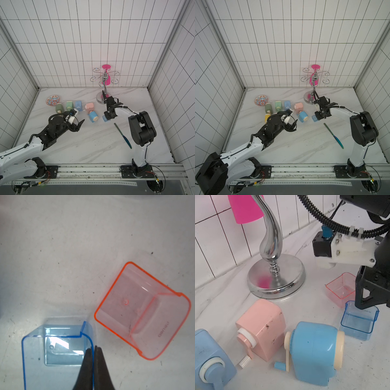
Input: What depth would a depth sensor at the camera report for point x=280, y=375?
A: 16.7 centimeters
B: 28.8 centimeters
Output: B
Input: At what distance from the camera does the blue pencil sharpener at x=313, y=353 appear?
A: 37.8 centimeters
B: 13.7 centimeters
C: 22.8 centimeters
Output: C
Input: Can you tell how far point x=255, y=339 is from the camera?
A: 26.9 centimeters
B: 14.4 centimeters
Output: A
